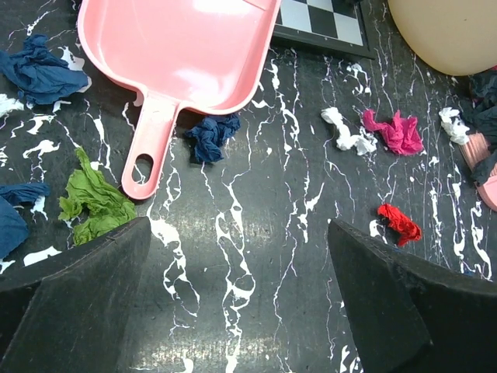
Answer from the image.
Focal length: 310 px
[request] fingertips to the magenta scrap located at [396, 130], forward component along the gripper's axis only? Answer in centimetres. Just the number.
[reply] 18.6
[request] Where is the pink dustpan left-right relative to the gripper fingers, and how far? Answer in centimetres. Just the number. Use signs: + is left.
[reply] 4.4
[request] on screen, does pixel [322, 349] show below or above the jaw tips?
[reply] Below.
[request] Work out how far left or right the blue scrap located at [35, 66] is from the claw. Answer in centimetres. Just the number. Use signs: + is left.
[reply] 14.4
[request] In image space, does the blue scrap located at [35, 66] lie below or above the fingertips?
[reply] Above.
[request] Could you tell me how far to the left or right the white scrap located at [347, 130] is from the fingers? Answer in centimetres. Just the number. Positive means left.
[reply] -10.9
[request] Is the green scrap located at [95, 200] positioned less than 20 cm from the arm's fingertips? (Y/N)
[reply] Y.
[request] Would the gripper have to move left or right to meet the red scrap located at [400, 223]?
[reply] right
